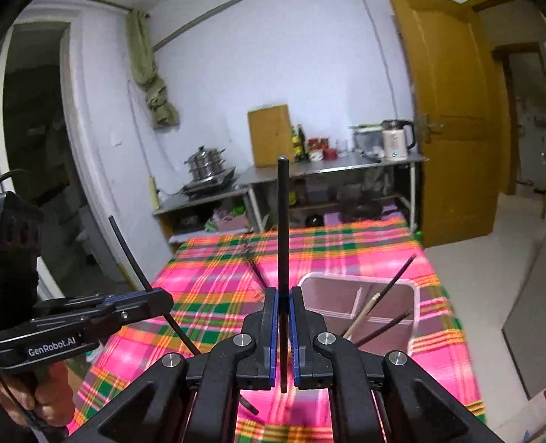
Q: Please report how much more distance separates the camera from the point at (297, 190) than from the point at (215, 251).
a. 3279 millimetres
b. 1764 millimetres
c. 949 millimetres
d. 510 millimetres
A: c
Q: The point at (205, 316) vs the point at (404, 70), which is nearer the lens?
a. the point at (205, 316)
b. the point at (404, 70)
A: a
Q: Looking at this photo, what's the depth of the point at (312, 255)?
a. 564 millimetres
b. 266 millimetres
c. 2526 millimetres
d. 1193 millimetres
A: a
